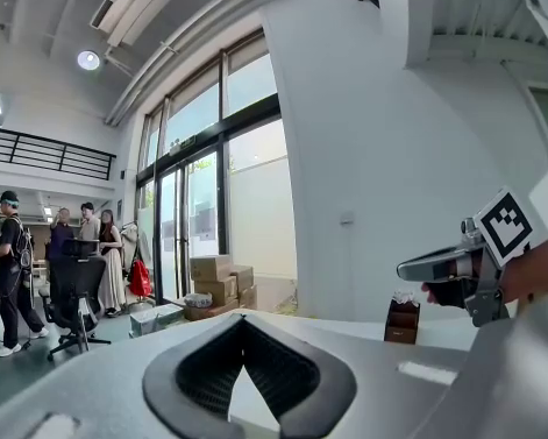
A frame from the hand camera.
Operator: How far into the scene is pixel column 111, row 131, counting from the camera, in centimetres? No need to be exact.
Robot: It's 331 cm away.
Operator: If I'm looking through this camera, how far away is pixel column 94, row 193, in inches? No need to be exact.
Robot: Estimated at 113 in.
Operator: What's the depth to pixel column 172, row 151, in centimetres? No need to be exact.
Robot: It's about 246 cm away.
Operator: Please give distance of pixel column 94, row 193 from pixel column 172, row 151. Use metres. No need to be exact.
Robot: I get 2.65 m.
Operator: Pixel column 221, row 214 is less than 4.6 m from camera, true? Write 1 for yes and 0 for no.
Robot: 1
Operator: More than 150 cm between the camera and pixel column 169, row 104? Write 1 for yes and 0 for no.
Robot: 1
